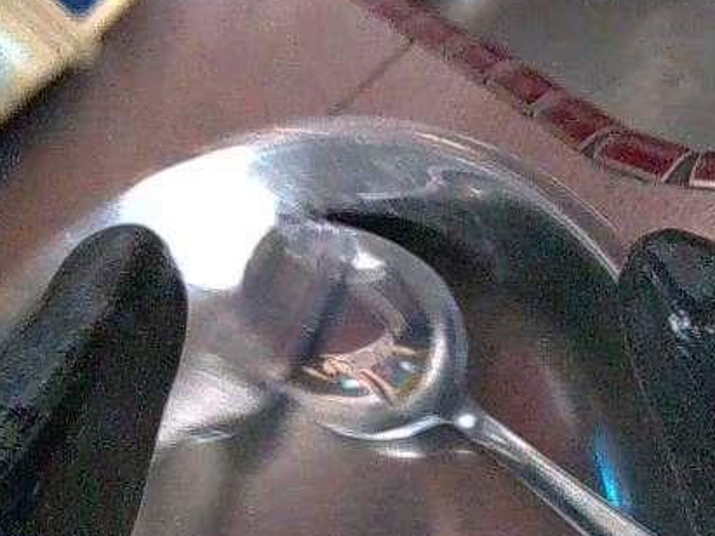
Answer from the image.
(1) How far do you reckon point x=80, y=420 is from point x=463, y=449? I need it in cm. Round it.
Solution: about 9 centimeters
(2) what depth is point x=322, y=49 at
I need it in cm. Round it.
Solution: about 23 centimeters
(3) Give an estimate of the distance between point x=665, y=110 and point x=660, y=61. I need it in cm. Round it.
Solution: about 3 centimeters
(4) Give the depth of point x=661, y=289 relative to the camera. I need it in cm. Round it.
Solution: about 8 centimeters
